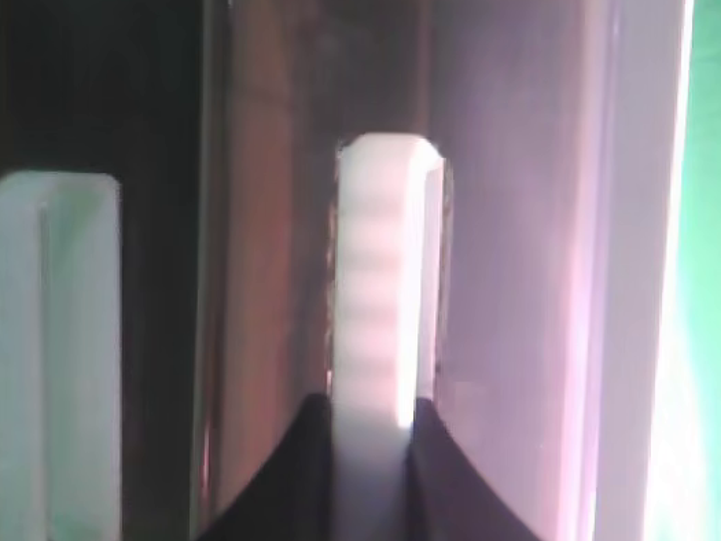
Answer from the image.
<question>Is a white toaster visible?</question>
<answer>no</answer>
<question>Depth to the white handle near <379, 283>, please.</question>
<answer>3.9 inches</answer>
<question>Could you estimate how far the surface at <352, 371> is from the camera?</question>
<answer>3.9 inches</answer>
